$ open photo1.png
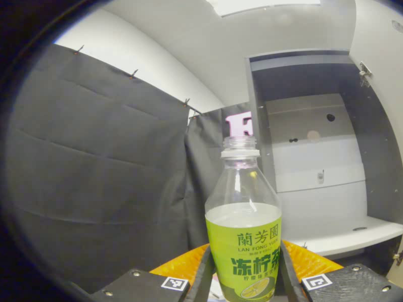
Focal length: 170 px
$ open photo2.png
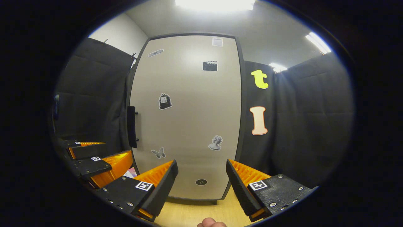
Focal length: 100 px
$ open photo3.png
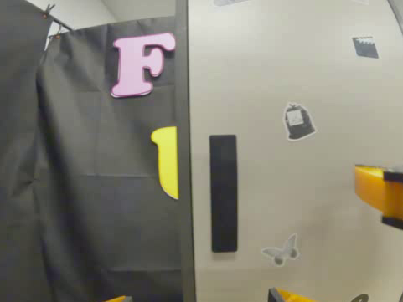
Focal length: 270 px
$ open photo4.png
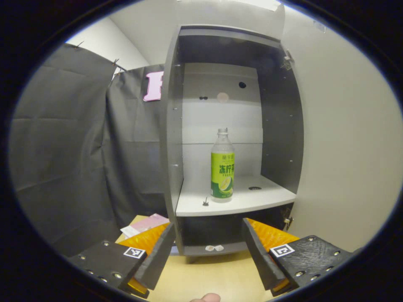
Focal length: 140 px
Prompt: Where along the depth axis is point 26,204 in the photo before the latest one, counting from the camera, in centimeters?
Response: 85.4

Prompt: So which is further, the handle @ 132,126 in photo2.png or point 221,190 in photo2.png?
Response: point 221,190 in photo2.png

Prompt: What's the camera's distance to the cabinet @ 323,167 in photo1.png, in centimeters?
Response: 48.7

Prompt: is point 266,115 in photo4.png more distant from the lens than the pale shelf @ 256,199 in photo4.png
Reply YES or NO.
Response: YES

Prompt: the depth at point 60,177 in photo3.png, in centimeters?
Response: 95.0

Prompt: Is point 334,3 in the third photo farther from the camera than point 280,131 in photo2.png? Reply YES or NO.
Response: NO

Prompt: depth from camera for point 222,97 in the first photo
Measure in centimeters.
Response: 313.5

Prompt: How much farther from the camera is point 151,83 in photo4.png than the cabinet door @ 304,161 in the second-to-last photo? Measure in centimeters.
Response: 61.7

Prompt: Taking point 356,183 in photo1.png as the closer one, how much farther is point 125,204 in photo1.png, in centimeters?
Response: 43.8

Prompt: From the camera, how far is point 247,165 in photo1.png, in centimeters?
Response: 10.7

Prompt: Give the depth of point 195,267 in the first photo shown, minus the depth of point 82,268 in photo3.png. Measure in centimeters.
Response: -81.7

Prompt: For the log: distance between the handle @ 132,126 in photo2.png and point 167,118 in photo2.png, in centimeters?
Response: 11.7

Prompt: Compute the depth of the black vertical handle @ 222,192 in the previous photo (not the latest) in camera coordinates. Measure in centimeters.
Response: 32.2

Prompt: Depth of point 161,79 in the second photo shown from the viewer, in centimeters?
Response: 27.3

